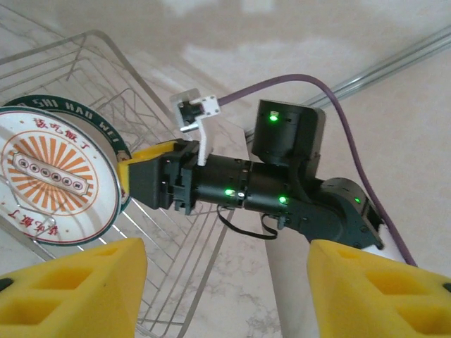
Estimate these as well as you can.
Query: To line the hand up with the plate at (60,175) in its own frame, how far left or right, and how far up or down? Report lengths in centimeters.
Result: left: 20cm; down: 9cm
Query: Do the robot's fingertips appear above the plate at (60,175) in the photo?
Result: no
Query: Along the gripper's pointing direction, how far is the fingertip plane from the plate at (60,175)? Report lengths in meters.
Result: around 0.20m
